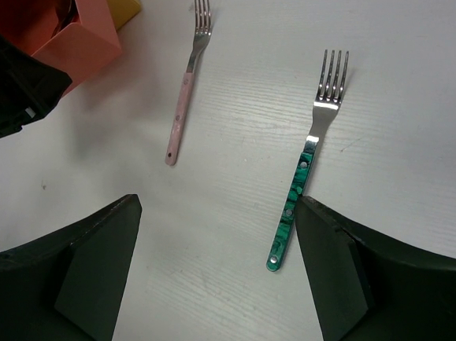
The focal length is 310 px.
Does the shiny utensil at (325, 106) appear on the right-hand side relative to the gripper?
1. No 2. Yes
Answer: 2
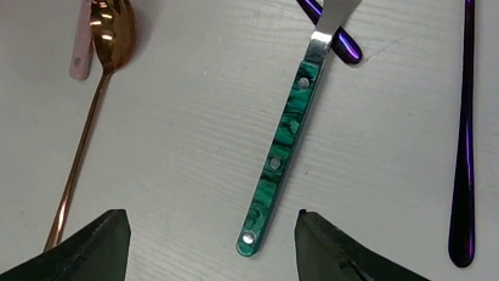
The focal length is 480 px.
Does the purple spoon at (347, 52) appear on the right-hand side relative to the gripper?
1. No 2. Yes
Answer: 2
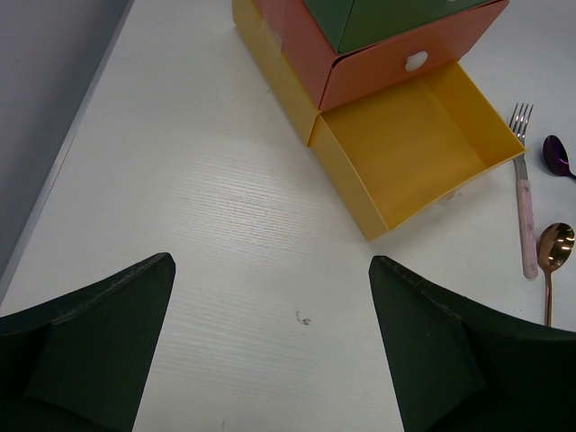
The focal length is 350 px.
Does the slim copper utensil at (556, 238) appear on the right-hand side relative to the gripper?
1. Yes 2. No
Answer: 1
